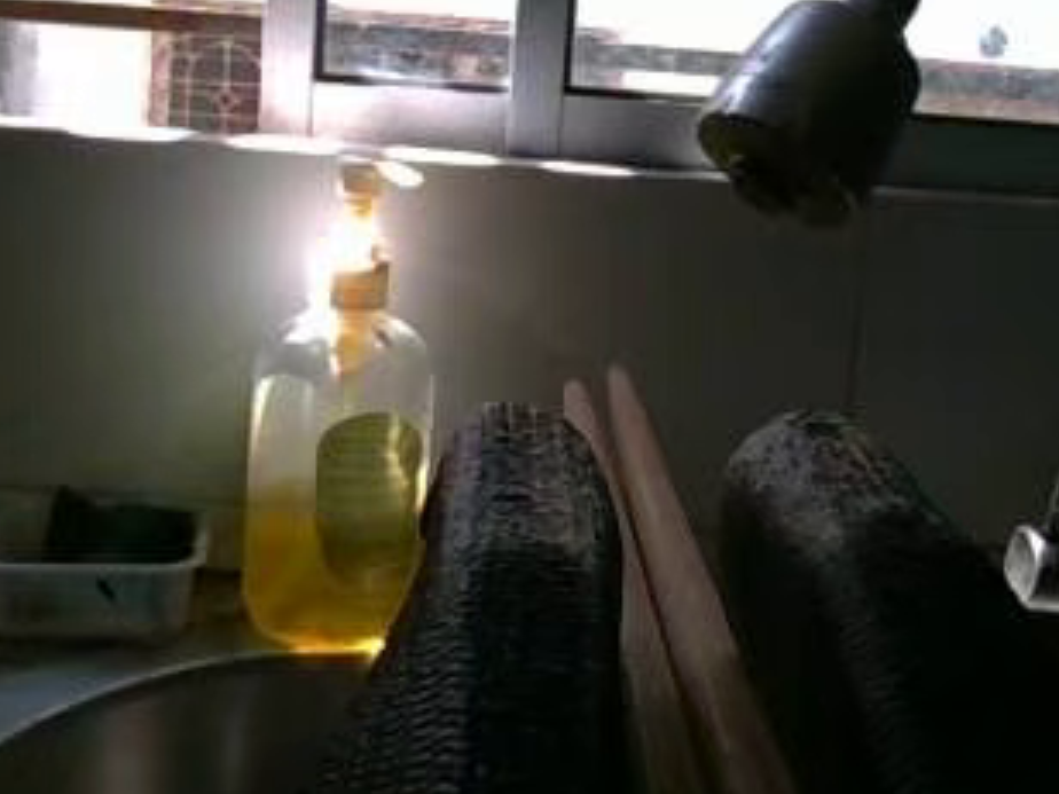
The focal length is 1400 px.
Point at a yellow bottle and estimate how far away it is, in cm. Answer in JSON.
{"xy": [342, 383], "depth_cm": 53.5}
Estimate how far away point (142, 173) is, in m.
0.58
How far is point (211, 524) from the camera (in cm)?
60.1
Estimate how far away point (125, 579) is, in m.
0.52
